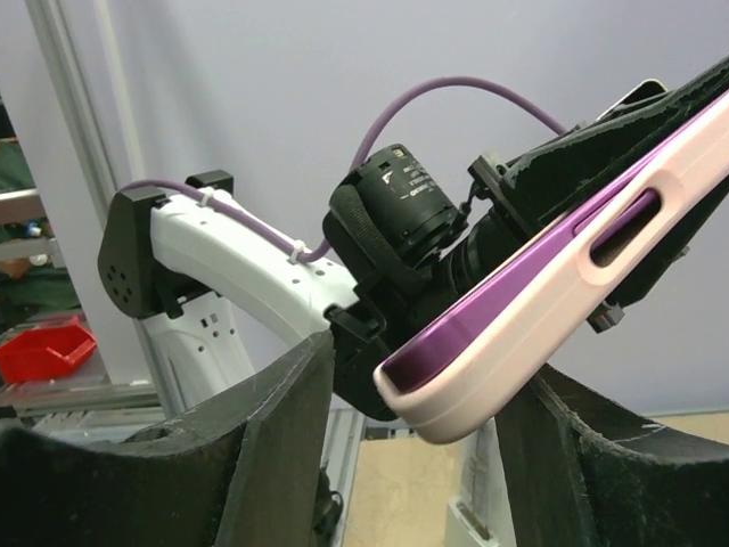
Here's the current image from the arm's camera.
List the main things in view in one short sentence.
A white and black robot arm with a purple cable, a pink phone case, dark gripper fingers, and shelves with a red bin are in view.
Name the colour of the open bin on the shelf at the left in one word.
Red
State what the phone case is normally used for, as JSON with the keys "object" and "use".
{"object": "phone case", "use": "protecting a phone from knocks and scratches"}
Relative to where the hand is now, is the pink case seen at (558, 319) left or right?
right
